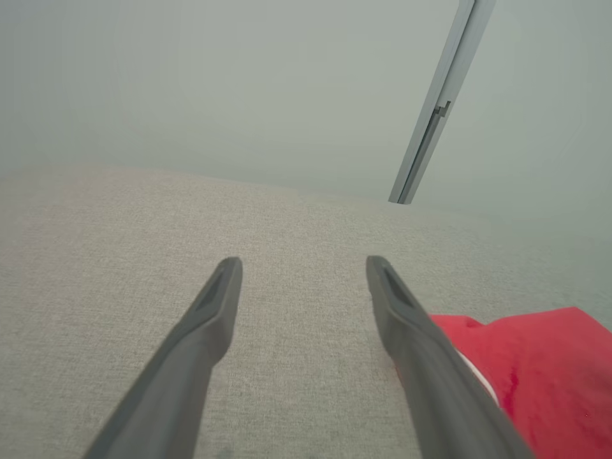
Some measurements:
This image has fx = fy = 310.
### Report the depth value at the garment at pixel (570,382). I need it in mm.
about 190 mm

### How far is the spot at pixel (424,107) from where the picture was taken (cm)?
about 69.8 cm

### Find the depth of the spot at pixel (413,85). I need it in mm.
about 665 mm

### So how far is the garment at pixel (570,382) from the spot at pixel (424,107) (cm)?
about 63.6 cm

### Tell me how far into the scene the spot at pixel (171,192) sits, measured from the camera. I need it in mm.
about 394 mm

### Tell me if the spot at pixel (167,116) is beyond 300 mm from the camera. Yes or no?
yes

